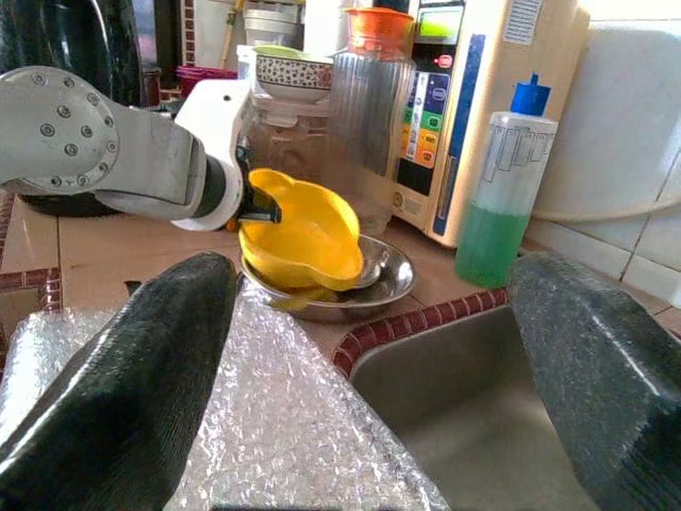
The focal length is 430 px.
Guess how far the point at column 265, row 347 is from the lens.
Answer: About 29.2 centimetres.
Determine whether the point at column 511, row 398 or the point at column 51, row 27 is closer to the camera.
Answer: The point at column 51, row 27.
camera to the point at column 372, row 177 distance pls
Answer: About 54.0 centimetres.
